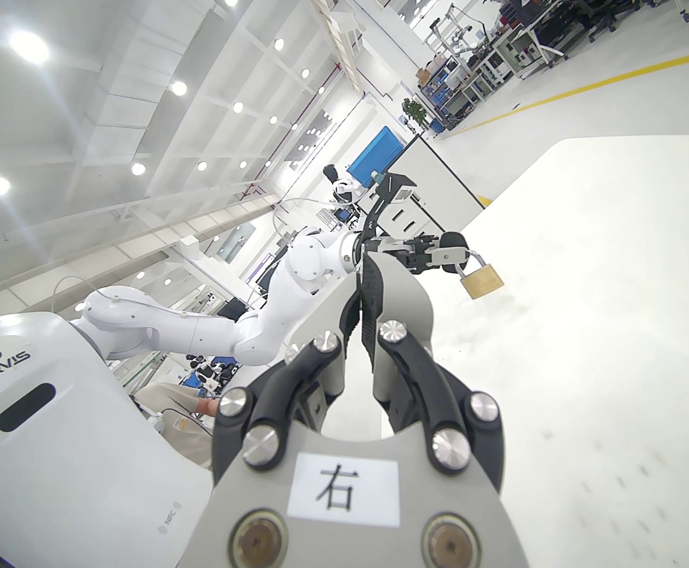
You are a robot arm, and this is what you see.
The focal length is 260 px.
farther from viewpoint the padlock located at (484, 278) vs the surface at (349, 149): The surface at (349, 149).
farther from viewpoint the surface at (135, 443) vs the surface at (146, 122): The surface at (146, 122).
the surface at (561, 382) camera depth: 25 centimetres.
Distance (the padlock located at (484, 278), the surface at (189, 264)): 573 centimetres.
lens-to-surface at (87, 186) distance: 318 centimetres.
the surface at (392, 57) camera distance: 488 centimetres.
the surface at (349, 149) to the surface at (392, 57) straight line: 201 centimetres.
